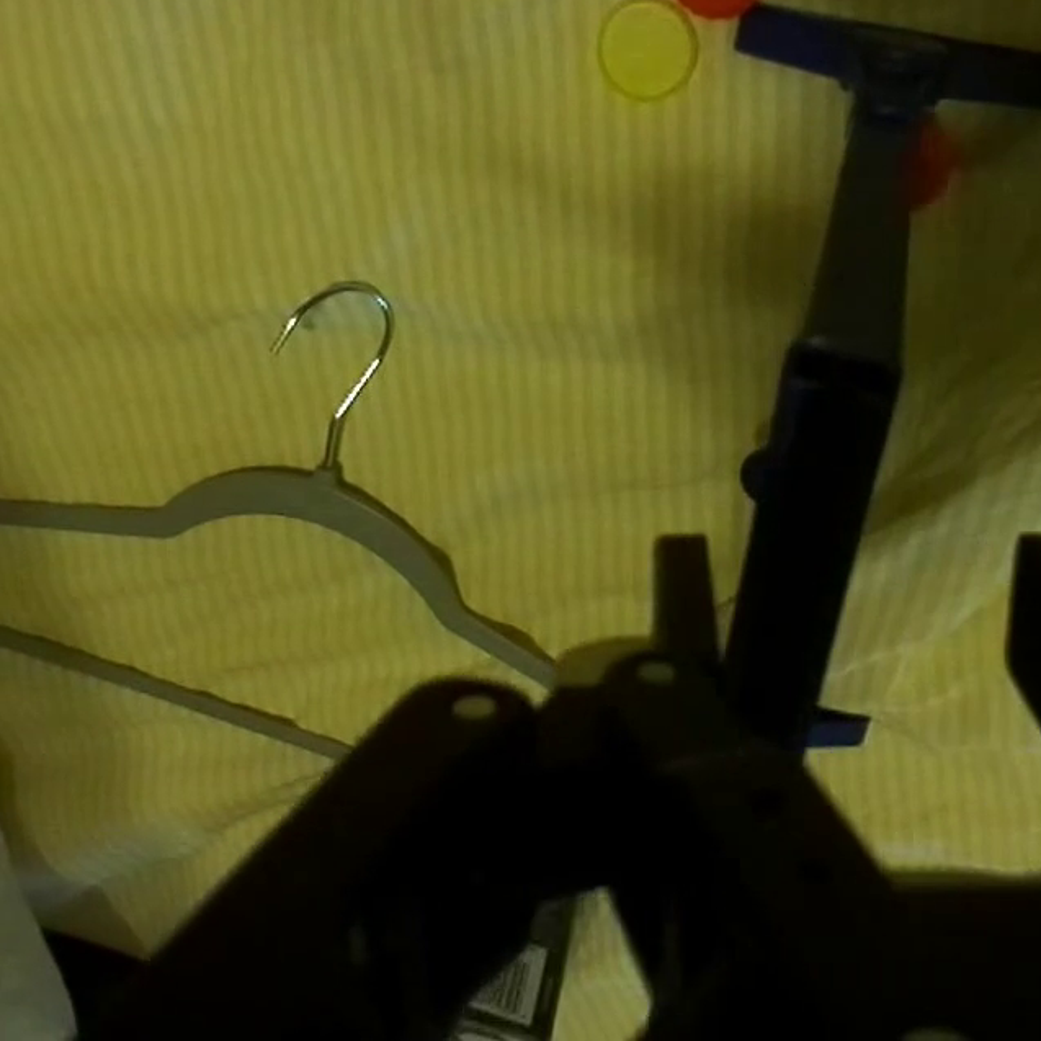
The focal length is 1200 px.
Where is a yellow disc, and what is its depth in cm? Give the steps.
Position in the image: (647, 48)
Endpoints: (595, 49), (700, 49)
Span in the image = 700 - 595 = 105 px
True span: about 3.3 cm
Depth = focal length * true span / span in the image = 1200 * 3.3 / 105 = 37.7 cm
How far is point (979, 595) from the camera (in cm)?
40.8
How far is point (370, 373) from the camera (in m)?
0.45
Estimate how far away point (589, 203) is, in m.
0.41
